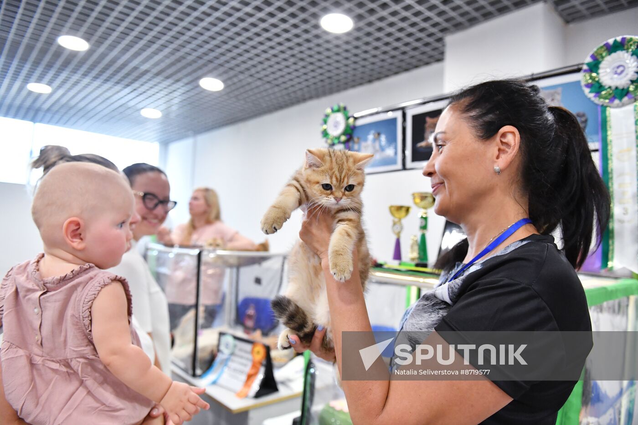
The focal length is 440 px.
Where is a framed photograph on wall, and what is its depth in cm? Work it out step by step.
Location: (421, 132)
Opposite edges: (411, 168), (429, 103)
Span in pixels = √((429 − 411)² + (168 − 103)²) = 67 px
Physical span ≈ 29.4 cm
Depth = focal length × physical span / span in pixels = 440 × 29.4 / 67 = 193.1 cm
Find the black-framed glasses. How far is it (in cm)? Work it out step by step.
Location: (155, 202)
Opposite edges: (133, 193), (174, 207)
Span in pixels = √((174 − 133)² + (207 − 193)²) = 43 px
Physical span ≈ 13.7 cm
Depth = focal length × physical span / span in pixels = 440 × 13.7 / 43 = 140.2 cm
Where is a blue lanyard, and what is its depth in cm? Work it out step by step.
Location: (493, 245)
Opposite edges: (446, 283), (528, 218)
Span in pixels = √((528 − 446)² + (283 − 218)²) = 105 px
Physical span ≈ 20.5 cm
Depth = focal length × physical span / span in pixels = 440 × 20.5 / 105 = 85.9 cm
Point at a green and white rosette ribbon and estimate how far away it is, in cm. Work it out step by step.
Location: (219, 360)
Opposite edges: (207, 385), (232, 335)
Span in pixels = √((232 − 207)² + (385 − 335)²) = 56 px
Physical span ≈ 22.8 cm
Depth = focal length × physical span / span in pixels = 440 × 22.8 / 56 = 179.1 cm
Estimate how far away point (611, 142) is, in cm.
145.1
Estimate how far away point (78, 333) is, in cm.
82.6
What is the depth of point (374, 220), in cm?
261.0
